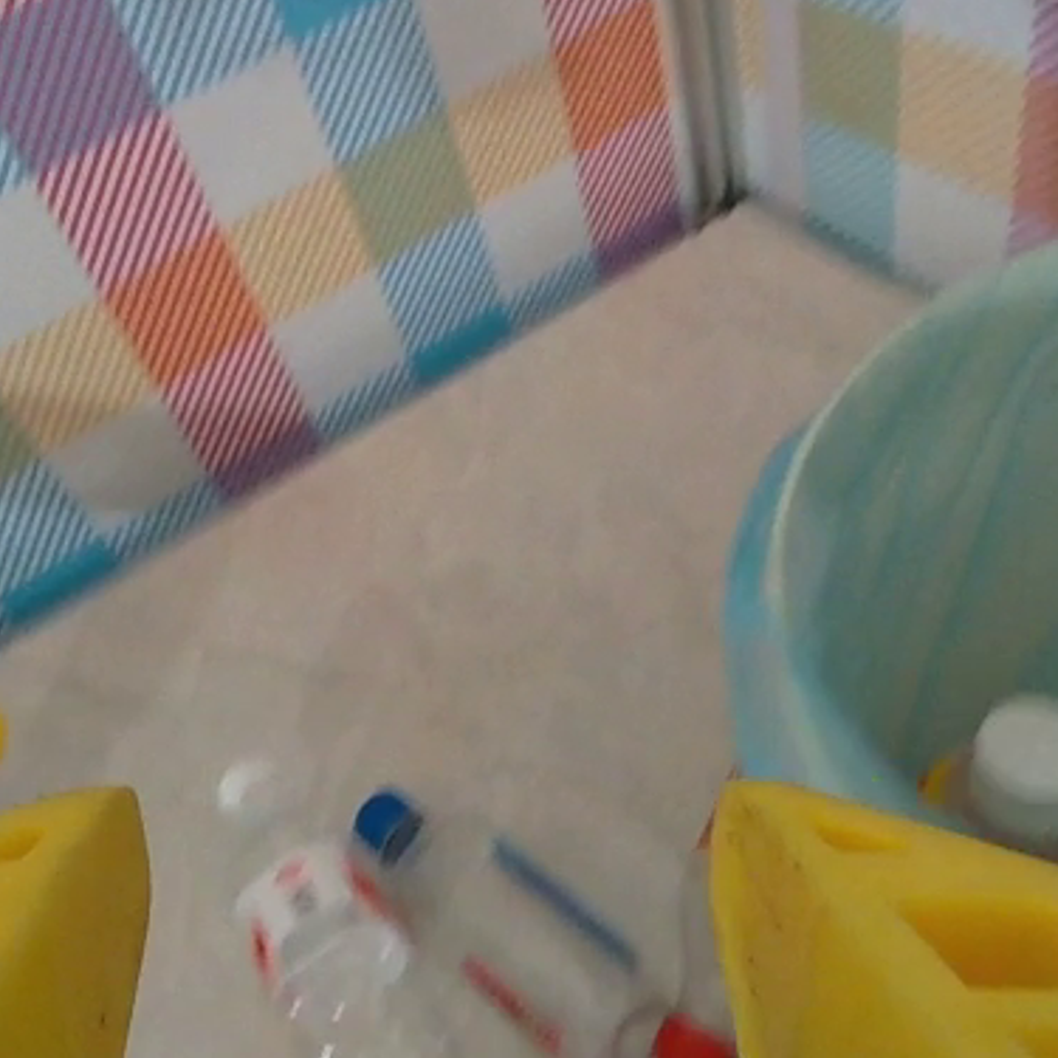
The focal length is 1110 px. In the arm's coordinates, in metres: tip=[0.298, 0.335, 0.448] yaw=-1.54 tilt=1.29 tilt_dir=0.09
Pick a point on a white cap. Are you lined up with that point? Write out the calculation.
White cap: pixel (1042, 768)
Where the gripper would land if it went straight down: below the picture
Error right in the picture ~ 0.120 m
Error up in the picture ~ 0.109 m
Picture right, in the arm's axes = (cos(yaw), sin(yaw)) = (cos(-1.54), sin(-1.54)) = (0.031, -1.000)
Picture up, in the arm's axes = (-sin(yaw), cos(yaw)) = (1.000, 0.031)
Move = error right * picture right + error up * picture up = 0.120 * (0.031, -1.000) + 0.109 * (1.000, 0.031) = (0.113, -0.117) m
Target = tip + move = (0.298, 0.335) + (0.113, -0.117) = (0.411, 0.218) m
Distance to move = sqrt(0.113**2 + (-0.117)**2) = 0.163 m
Lined up (within 0.02 m)? 0.163 >= 0.02, so no
